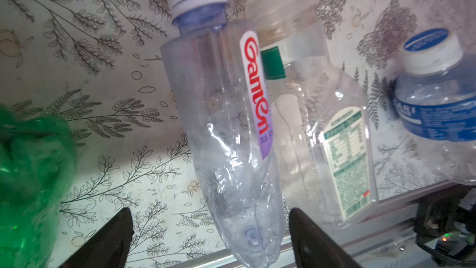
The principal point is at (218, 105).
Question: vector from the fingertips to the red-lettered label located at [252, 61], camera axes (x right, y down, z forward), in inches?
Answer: [0.8, -3.0, -0.1]

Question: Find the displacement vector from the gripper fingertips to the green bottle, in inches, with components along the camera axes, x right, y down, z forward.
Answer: [-3.3, -1.4, -0.6]

